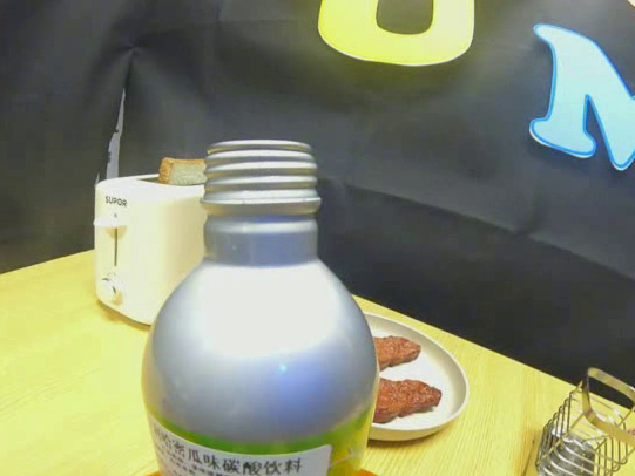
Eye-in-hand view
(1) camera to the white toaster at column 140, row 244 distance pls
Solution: ~0.373 m.
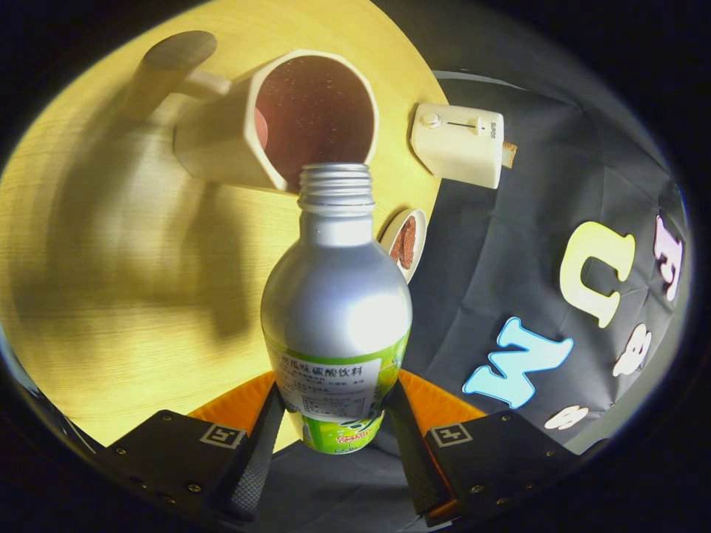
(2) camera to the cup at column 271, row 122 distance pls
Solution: ~0.156 m.
